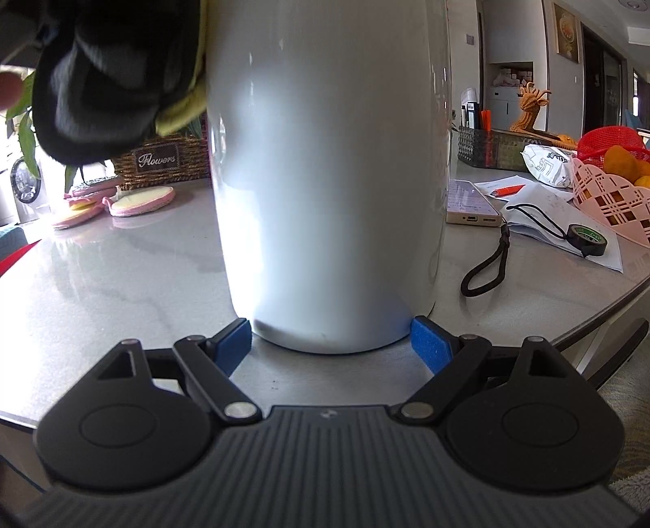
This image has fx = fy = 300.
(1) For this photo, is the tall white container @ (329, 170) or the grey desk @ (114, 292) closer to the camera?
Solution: The tall white container.
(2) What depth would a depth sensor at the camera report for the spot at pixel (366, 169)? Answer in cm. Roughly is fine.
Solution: 10 centimetres.
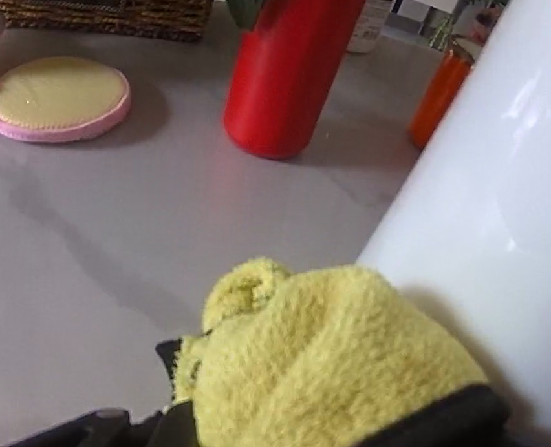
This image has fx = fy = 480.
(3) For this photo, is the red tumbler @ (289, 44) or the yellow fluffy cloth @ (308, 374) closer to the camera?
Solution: The yellow fluffy cloth.
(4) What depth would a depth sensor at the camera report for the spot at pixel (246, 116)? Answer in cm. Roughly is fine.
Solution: 33 centimetres.
